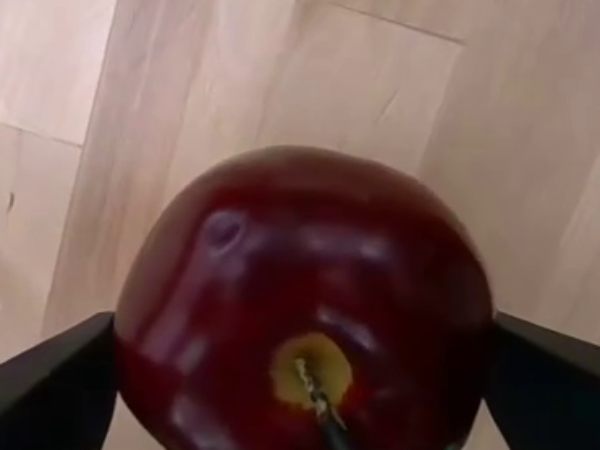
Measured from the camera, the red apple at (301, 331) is 78 mm away.
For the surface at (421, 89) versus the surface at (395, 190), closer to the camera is the surface at (395, 190).
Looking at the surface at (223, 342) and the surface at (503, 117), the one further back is the surface at (503, 117).
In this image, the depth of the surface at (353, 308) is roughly 79 mm.
